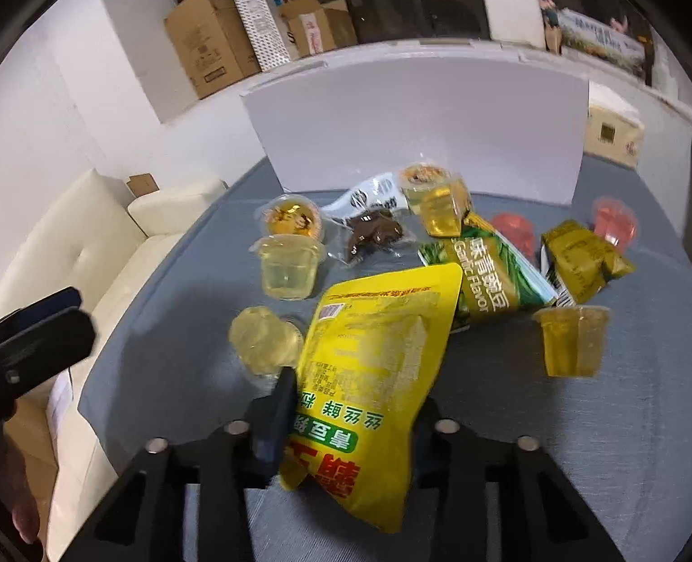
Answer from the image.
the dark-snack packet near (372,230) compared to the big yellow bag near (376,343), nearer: the big yellow bag
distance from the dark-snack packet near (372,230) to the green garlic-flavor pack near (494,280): 0.09 meters
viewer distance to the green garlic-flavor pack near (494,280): 0.12 meters
